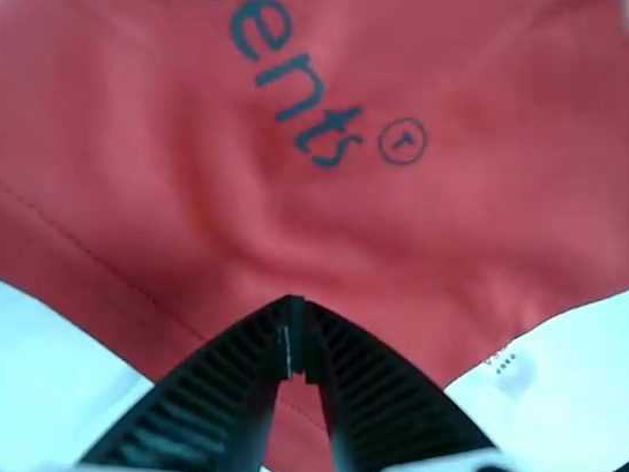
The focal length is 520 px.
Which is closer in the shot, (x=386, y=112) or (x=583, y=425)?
(x=386, y=112)

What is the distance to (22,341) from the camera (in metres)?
0.160

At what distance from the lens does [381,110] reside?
0.132m

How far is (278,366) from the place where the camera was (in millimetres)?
115

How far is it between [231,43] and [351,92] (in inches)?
1.21

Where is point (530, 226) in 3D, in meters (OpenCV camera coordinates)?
(0.061, -0.003, 0.147)

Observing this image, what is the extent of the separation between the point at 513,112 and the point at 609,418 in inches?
5.28

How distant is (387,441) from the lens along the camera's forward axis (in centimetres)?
8.5

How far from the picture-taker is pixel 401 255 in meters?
0.147

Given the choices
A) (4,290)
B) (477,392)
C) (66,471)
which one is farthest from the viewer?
(477,392)

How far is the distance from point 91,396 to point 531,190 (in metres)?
0.151

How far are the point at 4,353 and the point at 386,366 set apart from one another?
0.409ft

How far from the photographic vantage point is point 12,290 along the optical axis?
0.151 m

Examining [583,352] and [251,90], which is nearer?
[251,90]

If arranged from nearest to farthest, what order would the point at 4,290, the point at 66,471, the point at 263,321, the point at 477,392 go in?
the point at 66,471 → the point at 263,321 → the point at 4,290 → the point at 477,392

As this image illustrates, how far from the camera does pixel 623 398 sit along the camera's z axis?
0.193 meters

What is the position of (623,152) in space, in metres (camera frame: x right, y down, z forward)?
(0.086, -0.023, 0.143)

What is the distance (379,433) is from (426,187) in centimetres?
7.3

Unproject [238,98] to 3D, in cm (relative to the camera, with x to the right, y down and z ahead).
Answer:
(-1.8, -3.3, 12.7)

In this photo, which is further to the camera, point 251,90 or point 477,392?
point 477,392

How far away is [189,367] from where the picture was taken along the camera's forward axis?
0.102 m

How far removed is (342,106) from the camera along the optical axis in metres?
0.131

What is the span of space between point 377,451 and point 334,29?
0.301 feet
